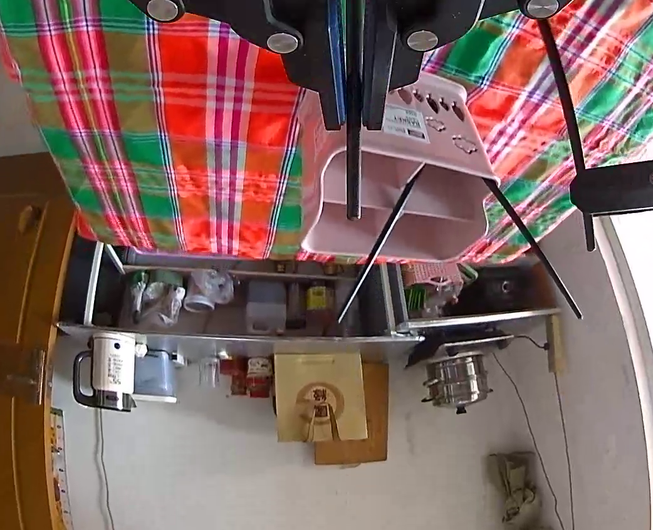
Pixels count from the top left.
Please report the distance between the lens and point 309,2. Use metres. 0.06
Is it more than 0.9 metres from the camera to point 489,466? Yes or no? yes
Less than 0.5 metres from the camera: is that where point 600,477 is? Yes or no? no
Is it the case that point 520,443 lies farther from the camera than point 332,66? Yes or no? yes
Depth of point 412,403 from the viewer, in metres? 1.61
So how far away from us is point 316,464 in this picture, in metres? 1.41
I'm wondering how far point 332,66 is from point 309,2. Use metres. 0.02
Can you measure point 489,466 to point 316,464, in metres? 0.81
